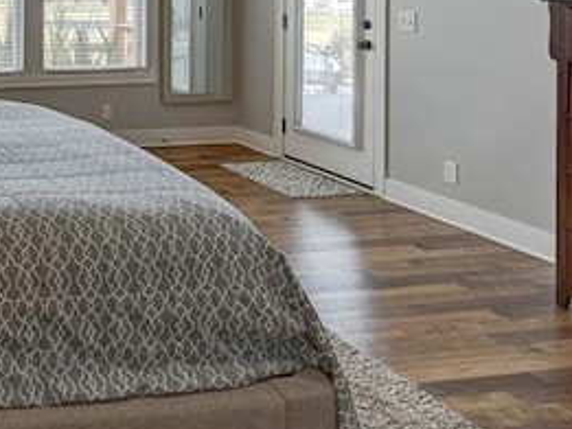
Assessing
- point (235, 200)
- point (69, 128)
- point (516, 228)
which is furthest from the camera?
point (235, 200)

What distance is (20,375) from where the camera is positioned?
2.69m

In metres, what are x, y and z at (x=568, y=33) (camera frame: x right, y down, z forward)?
(1.02, -0.65, 4.55)

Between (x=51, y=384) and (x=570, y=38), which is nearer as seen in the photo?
(x=51, y=384)

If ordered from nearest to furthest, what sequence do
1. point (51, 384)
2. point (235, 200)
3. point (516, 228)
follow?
point (51, 384) → point (516, 228) → point (235, 200)

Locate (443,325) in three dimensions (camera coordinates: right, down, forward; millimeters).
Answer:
(560, 391, 4562)

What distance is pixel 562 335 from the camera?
14.6 ft

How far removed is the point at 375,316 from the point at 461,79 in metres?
2.01

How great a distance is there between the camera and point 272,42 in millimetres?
8666

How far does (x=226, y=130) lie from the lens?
9.38 meters

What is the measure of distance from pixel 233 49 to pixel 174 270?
6.57 metres

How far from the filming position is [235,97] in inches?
368

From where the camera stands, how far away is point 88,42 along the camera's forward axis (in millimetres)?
8959

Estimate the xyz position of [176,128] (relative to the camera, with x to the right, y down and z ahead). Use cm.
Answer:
(-81, -64, 924)

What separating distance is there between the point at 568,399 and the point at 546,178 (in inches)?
78.0

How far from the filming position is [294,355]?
2928 mm

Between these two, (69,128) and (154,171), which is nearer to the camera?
(154,171)

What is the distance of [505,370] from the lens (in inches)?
160

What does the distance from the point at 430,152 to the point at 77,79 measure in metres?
3.25

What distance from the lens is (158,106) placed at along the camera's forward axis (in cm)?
919

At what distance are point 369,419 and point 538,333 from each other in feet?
3.66

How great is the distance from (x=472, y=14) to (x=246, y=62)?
129 inches

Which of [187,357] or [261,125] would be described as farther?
[261,125]
